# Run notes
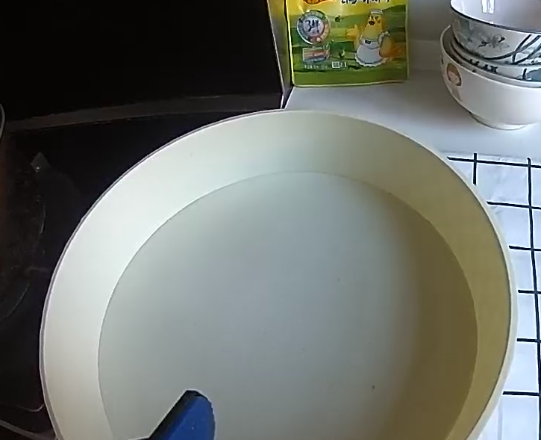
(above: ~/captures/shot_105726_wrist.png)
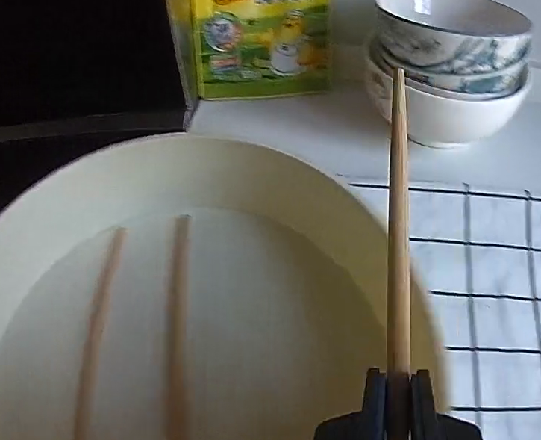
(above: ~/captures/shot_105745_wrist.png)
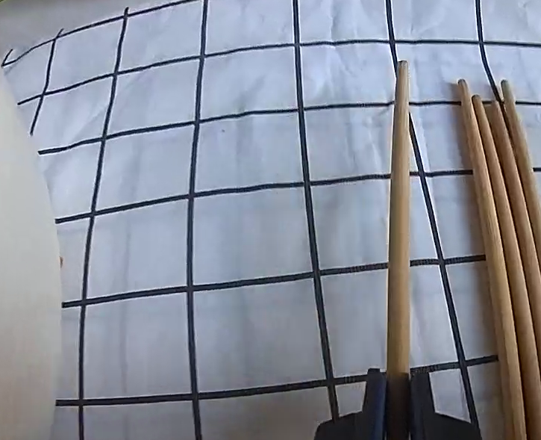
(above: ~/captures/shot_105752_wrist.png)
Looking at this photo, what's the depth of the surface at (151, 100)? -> 210 mm
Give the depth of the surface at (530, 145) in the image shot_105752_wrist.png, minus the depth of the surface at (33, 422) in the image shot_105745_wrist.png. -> -50 mm
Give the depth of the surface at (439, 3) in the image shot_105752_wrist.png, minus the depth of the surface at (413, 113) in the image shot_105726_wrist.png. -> -226 mm
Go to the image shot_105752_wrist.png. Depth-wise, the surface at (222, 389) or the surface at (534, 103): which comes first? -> the surface at (222, 389)
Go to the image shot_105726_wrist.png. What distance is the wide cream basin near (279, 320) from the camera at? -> 289 mm
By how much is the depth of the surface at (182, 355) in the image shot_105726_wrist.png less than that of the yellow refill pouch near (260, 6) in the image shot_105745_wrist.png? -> 90 mm
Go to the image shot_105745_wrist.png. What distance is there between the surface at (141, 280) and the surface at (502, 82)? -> 275 mm
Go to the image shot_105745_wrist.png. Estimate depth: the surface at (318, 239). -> 276 mm
